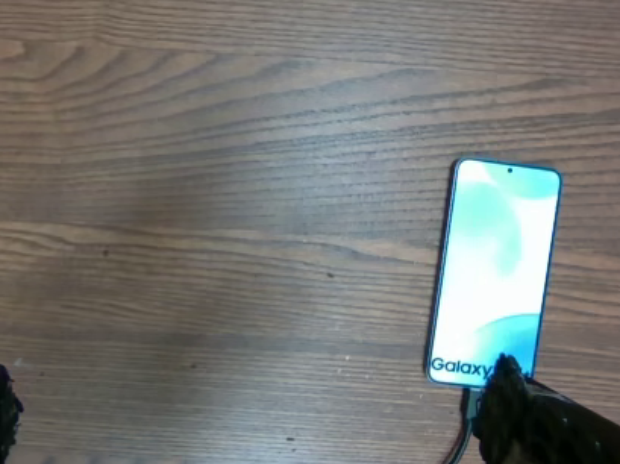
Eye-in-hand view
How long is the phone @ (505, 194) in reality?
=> 156 millimetres
